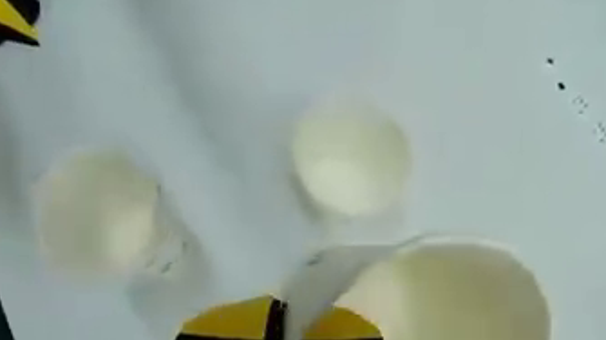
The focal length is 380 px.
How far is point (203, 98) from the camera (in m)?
0.324
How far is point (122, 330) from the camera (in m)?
0.232
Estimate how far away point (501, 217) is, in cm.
27.3
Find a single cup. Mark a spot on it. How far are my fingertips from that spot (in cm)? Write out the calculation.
Where the fingertips would meet: pixel (310, 269), depth ~ 12.8 cm
Single cup: pixel (350, 160), depth ~ 21.8 cm
Forward = object depth - fingertip depth = 21.8 - 12.8 = 9.0 cm
Right of the fingertips ~ 3.0 cm
Down from the fingertips ~ -2.9 cm
Straight-line distance = sqrt(forward**2 + right**2 + down**2) = sqrt(9.0**2 + 3.0**2 + (-2.9)**2) = 9.9 cm
